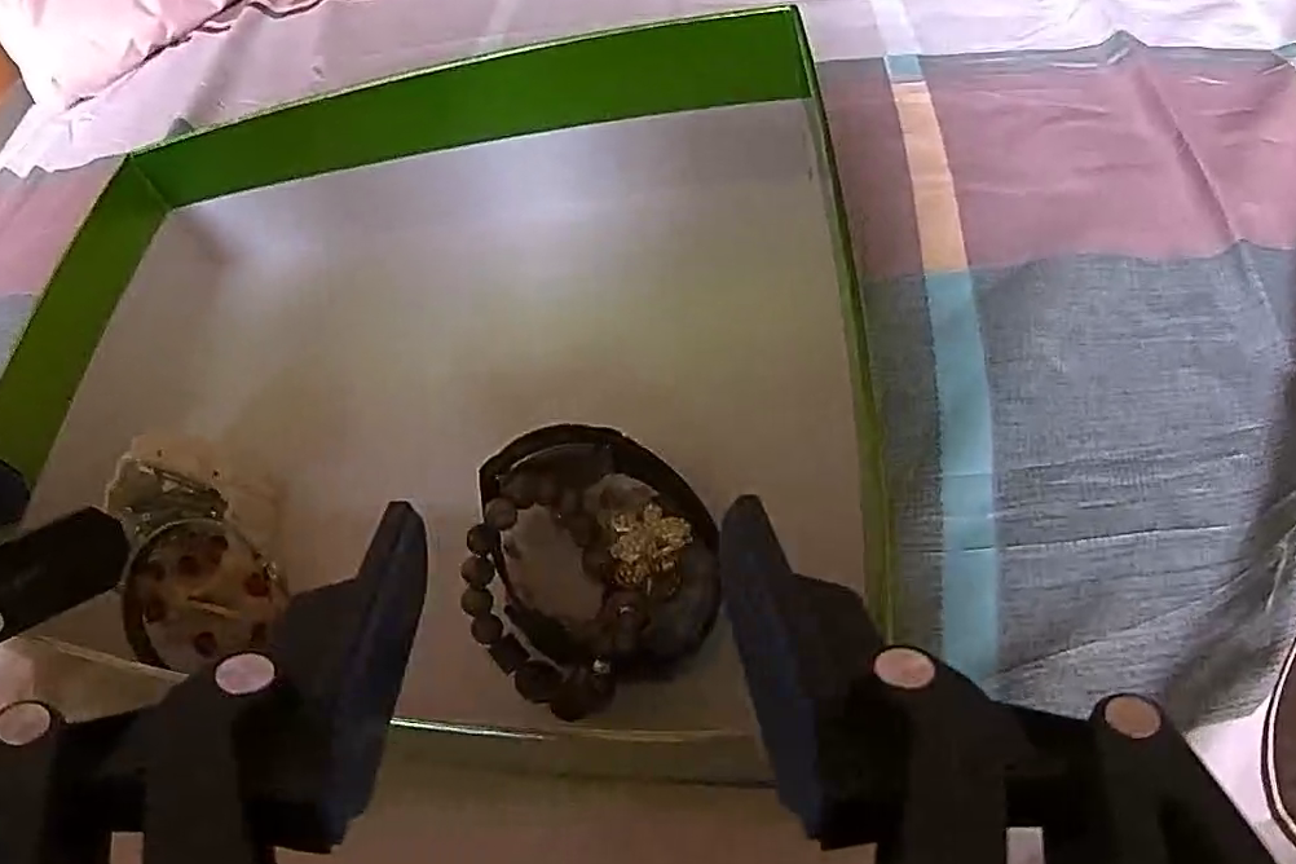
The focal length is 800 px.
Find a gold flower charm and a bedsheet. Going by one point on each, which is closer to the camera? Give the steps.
Gold flower charm: at (652, 541), depth ≈ 18.7 cm
Bedsheet: at (1234, 185), depth ≈ 21.4 cm
Depths: 18.7 < 21.4
Answer: gold flower charm
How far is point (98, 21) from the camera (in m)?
0.531
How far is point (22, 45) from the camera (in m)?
0.527
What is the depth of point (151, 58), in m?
0.568
